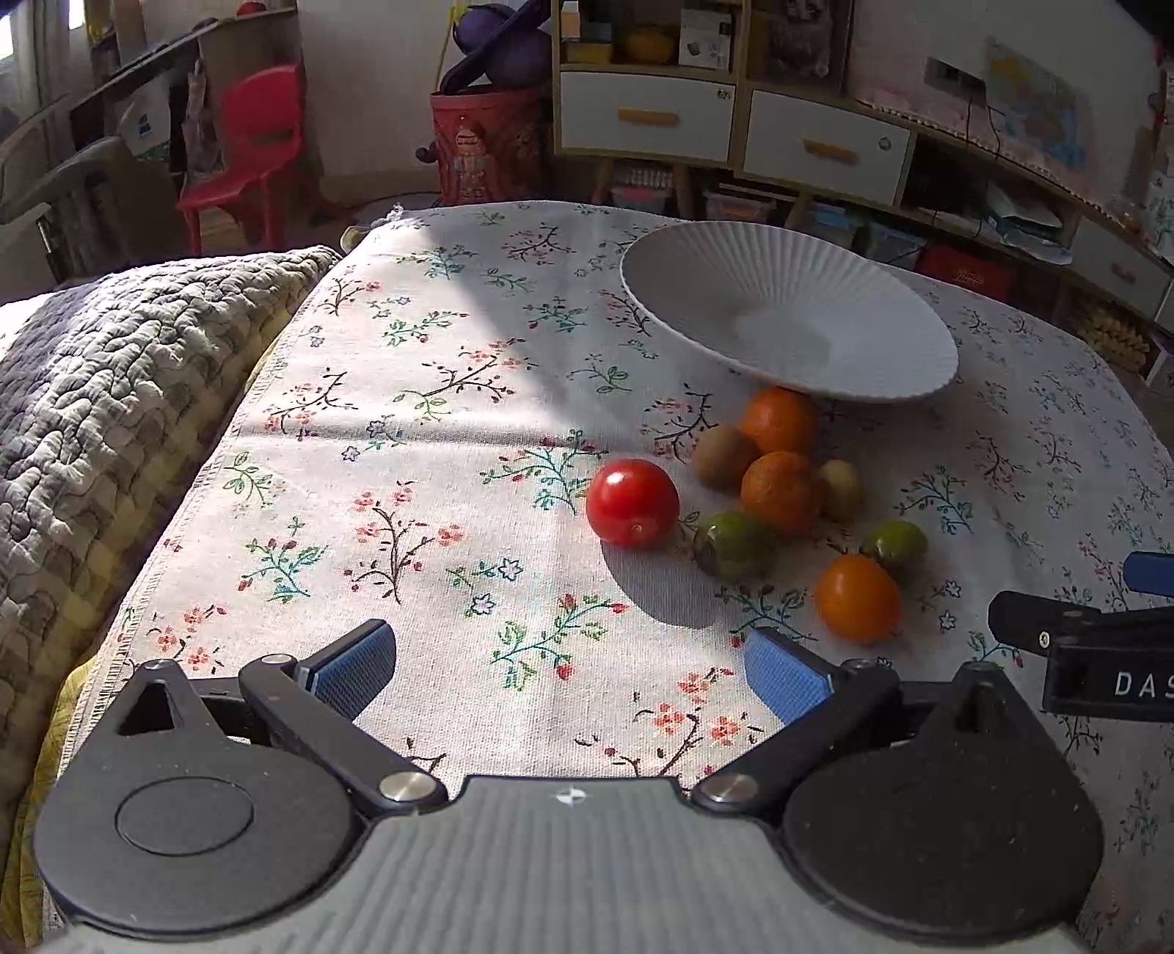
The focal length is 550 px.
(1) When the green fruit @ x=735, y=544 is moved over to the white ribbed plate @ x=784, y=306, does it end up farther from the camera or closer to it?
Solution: farther
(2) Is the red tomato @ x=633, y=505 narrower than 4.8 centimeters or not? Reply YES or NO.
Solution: YES
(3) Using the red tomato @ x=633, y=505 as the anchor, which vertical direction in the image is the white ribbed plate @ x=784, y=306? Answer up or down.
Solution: up
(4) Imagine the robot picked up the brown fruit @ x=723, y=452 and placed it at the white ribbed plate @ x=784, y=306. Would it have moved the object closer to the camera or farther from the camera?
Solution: farther
